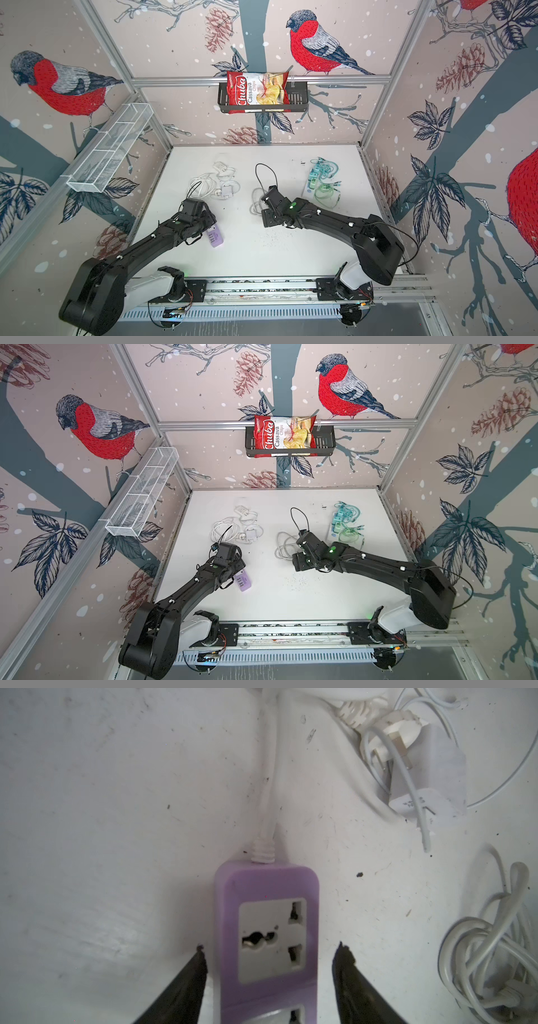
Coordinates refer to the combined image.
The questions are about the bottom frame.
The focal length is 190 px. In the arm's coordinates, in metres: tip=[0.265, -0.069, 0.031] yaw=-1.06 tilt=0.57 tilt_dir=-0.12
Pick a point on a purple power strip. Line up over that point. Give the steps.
Purple power strip: at (262, 886)
Going straight down, the gripper lands at: (266, 960)
Offset right in the picture ≈ -0.003 m
Offset up in the picture ≈ 0.035 m
Picture right, in the arm's axes = (cos(yaw), sin(yaw)) = (cos(-1.06), sin(-1.06)) = (0.489, -0.872)
Picture up, in the arm's axes = (-sin(yaw), cos(yaw)) = (0.872, 0.489)
Move = offset right × picture right + offset up × picture up = -0.003 × (0.489, -0.872) + 0.035 × (0.872, 0.489) = (0.029, 0.020) m
Target = tip + move = (0.265, -0.069) + (0.029, 0.020) = (0.294, -0.049) m
Distance to move = √(0.029² + 0.020²) = 0.035 m
Lined up to begin with (within 0.02 m)? 0.035 ≥ 0.02, so no
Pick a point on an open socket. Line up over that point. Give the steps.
Open socket: at (272, 941)
Going straight down, the gripper lands at: (266, 960)
Offset right in the picture ≈ 0.003 m
Offset up in the picture ≈ 0.009 m
Picture right, in the arm's axes = (cos(yaw), sin(yaw)) = (cos(-1.06), sin(-1.06)) = (0.489, -0.872)
Picture up, in the arm's axes = (-sin(yaw), cos(yaw)) = (0.872, 0.489)
Move = offset right × picture right + offset up × picture up = 0.003 × (0.489, -0.872) + 0.009 × (0.872, 0.489) = (0.009, 0.002) m
Target = tip + move = (0.265, -0.069) + (0.009, 0.002) = (0.274, -0.067) m
Distance to move = √(0.009² + 0.002²) = 0.009 m
Lined up to begin with (within 0.02 m)? 0.009 < 0.02, so yes
